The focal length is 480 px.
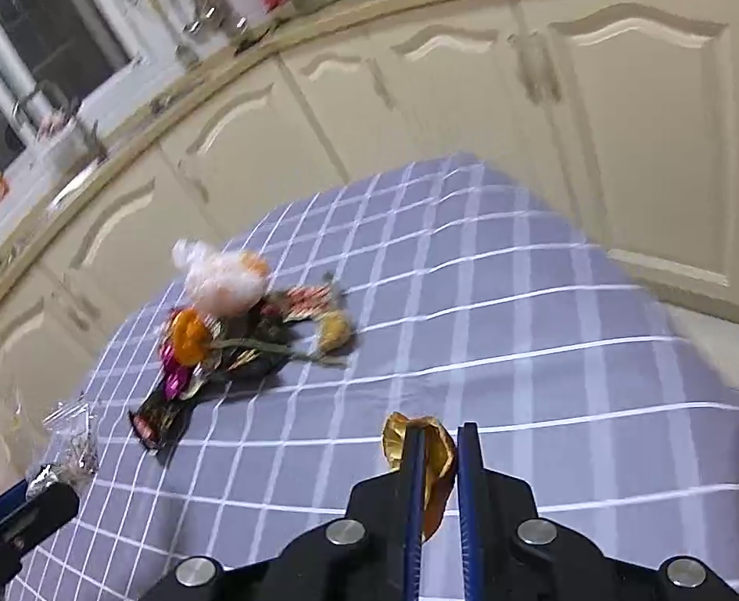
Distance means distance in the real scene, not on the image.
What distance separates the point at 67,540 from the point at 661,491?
16.08 inches

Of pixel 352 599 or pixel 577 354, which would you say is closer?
pixel 352 599

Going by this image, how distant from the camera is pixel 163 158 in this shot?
3.857 feet

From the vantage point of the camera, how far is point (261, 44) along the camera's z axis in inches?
51.11

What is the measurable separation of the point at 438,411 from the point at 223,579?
0.169 m

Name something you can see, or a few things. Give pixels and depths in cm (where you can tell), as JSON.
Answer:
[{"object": "white plastic bag", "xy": [219, 278], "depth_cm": 32.0}, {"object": "crumpled gold wrapper", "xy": [430, 455]}]

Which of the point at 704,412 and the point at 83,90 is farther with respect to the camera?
the point at 83,90

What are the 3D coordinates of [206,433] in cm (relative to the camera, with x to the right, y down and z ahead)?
(-11.0, 8.6, 30.0)

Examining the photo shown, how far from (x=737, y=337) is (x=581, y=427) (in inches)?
37.59

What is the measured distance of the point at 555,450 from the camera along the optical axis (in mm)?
181

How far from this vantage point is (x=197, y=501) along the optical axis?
263mm

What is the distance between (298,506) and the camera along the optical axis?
0.227m

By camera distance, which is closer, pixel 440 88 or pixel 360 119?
pixel 440 88

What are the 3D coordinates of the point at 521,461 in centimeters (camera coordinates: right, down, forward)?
(6.2, 6.7, 18.6)

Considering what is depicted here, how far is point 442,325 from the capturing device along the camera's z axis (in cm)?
26.4

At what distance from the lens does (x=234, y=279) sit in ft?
1.055

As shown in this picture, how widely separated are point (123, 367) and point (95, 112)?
5.062ft

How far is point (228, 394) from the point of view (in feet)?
1.043
